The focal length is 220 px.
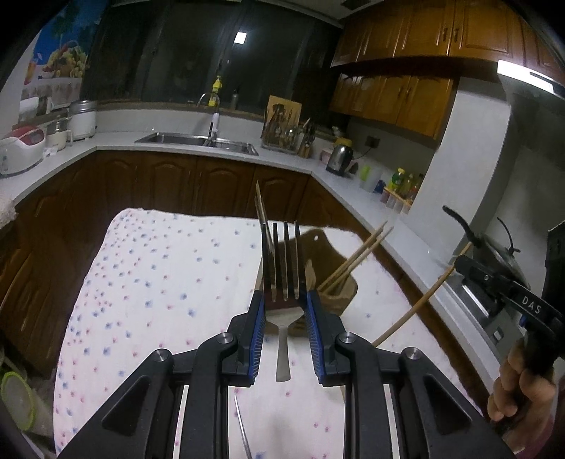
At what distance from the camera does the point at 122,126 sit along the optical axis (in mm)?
1249

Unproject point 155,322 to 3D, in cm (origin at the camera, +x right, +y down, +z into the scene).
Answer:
(-23.5, 14.6, 32.4)

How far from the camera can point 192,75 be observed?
132.8cm

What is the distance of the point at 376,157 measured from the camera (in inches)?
62.12

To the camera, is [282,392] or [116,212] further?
[116,212]

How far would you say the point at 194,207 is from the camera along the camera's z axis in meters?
1.336

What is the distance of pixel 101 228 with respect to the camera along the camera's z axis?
44.28 inches

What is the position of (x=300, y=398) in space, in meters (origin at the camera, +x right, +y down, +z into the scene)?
(0.024, 0.258, 0.294)

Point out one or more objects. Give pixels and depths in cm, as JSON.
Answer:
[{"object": "metal fork", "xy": [283, 279], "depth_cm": 12.1}, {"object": "floral cloth", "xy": [159, 275], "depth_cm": 41.3}]

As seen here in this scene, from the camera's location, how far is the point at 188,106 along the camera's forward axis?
137.0 centimetres

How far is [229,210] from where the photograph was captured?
1420 mm

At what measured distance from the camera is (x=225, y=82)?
4.743ft

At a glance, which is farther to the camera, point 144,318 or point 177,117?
point 177,117

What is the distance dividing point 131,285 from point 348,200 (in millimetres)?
998

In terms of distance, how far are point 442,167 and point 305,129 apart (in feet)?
3.746

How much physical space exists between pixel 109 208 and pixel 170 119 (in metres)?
0.848

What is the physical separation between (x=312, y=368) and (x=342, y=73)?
85.36 inches

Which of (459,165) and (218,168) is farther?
(218,168)
